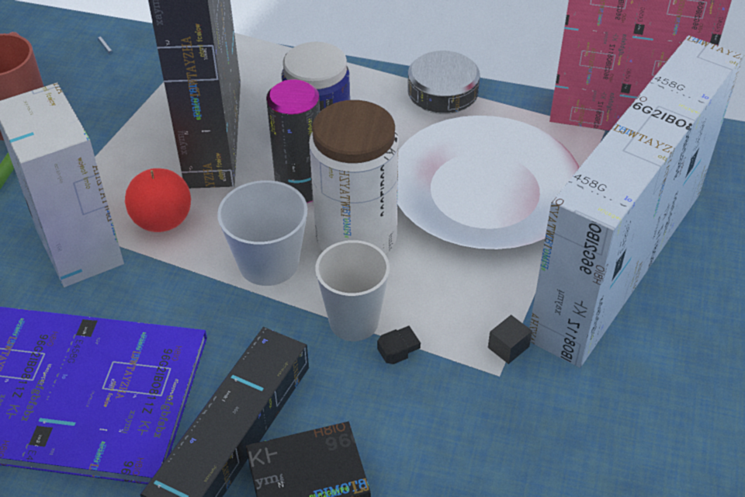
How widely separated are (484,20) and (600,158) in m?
1.64

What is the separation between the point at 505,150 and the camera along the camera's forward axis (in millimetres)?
1157

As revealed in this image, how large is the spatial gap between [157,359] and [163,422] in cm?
7.0

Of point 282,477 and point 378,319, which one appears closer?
point 282,477

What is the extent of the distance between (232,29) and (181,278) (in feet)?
1.04

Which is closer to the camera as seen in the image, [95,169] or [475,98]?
[95,169]

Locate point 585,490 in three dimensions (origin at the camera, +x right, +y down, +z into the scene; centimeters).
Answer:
(18.2, 20.6, 87.4)

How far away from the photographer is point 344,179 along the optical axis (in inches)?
37.72

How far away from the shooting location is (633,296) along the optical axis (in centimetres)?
102.0

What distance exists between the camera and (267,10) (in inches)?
97.70

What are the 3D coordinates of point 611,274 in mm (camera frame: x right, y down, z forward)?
(208, 23, 892)

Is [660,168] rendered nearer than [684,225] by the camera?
Yes

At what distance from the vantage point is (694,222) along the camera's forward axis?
1.09m

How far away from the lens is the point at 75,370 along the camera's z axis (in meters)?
0.95

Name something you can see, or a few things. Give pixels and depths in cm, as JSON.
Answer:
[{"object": "block", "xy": [509, 338], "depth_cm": 95.2}, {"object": "can", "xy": [292, 133], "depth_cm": 103.0}]

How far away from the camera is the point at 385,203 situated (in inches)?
39.27

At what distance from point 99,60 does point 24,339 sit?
0.45m

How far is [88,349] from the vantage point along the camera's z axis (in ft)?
3.16
